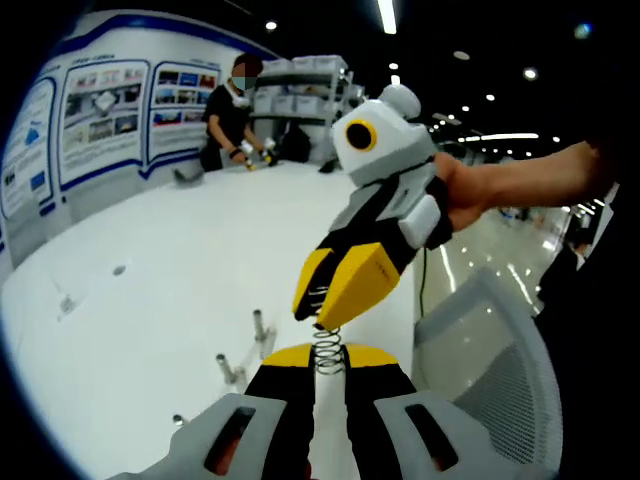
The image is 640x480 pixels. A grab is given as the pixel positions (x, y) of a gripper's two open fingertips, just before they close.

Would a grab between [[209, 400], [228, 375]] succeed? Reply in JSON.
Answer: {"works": false, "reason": "finger_hits_object"}

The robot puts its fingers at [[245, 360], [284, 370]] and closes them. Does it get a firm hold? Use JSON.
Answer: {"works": false, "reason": "misses"}

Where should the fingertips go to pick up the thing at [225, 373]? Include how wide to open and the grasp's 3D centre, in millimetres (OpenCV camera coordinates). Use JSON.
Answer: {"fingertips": [[214, 374], [238, 365]], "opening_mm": 33, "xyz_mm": [-112, 145, 196]}

